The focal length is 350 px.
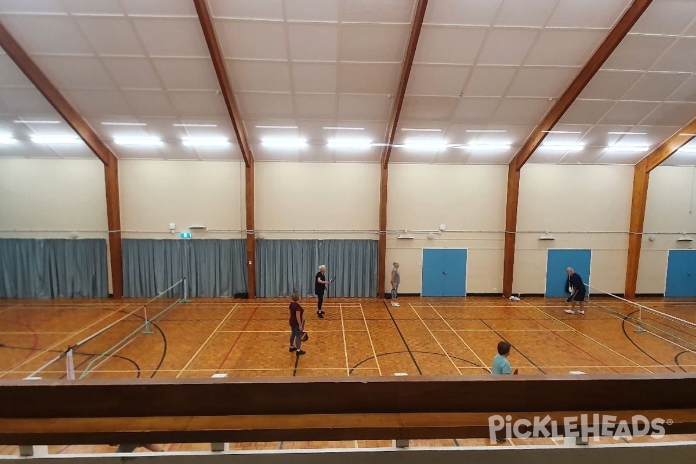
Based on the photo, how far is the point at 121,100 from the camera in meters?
10.8

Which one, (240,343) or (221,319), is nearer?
(240,343)

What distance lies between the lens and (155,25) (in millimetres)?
8609

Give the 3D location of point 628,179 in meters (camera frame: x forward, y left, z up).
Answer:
(14.88, -12.04, 2.25)

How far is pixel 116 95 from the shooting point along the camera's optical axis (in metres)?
10.7

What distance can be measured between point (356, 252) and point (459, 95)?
7.05 meters

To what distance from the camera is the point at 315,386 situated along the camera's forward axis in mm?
1164

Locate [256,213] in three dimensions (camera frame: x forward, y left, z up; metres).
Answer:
(14.44, 3.83, 0.79)

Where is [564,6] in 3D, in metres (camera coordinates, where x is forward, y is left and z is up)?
(8.32, -5.19, 5.41)

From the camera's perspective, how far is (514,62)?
9.74 metres

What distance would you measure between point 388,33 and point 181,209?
10.5m

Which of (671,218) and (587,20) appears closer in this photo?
(587,20)

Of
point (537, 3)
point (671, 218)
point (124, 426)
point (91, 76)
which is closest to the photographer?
point (124, 426)

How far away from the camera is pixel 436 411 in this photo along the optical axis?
119 centimetres

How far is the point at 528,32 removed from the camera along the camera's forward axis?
890 cm

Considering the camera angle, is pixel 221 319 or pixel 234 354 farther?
pixel 221 319

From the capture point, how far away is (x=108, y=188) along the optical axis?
13602 millimetres

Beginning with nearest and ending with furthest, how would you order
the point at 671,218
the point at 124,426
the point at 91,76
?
1. the point at 124,426
2. the point at 91,76
3. the point at 671,218

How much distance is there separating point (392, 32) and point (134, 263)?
12887mm

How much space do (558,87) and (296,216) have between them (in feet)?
33.4

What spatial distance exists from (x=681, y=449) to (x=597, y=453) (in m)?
0.30

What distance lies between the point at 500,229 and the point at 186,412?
15.5 m

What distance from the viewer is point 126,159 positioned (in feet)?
46.0
